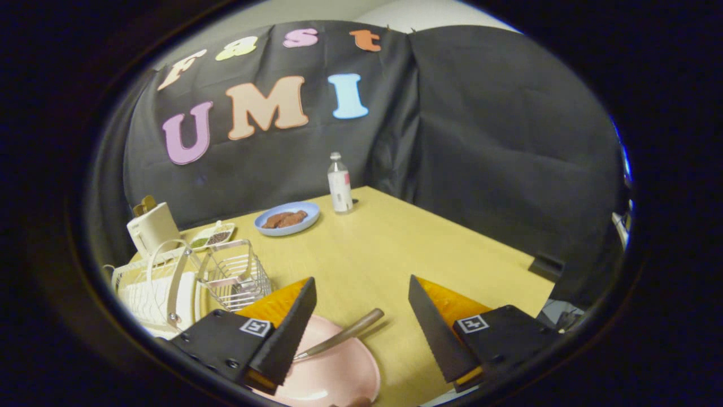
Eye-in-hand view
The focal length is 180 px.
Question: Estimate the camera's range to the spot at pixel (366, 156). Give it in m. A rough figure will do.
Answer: Looks like 0.94 metres.

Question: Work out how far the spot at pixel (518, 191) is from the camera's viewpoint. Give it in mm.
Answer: 637 millimetres from the camera.

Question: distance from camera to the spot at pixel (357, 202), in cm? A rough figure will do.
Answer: Close to 70 centimetres.

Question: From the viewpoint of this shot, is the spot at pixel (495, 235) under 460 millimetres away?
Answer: Nope.

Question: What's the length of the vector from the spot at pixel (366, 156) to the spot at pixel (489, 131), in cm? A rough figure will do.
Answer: I get 67 centimetres.

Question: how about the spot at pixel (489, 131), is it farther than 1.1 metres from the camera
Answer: Nope.

